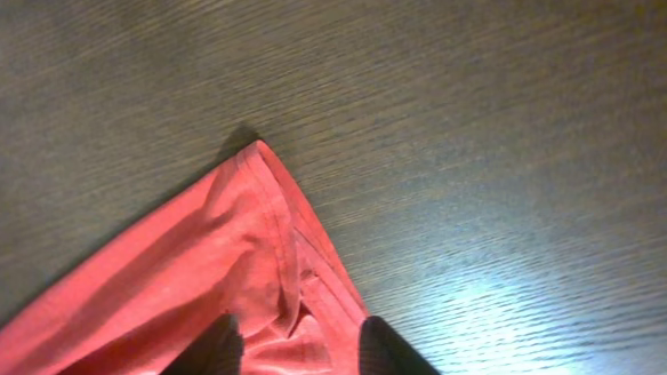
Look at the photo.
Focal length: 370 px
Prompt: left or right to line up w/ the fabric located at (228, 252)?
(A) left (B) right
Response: A

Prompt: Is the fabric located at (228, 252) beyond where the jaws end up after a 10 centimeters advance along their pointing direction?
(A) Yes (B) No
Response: A

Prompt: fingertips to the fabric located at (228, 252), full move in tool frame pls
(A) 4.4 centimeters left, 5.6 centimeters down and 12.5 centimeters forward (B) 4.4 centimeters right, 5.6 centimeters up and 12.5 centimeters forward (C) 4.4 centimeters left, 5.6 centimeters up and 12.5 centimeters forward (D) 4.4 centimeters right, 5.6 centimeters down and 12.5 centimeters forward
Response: A

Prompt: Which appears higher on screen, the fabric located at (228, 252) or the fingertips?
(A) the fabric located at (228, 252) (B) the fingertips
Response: A

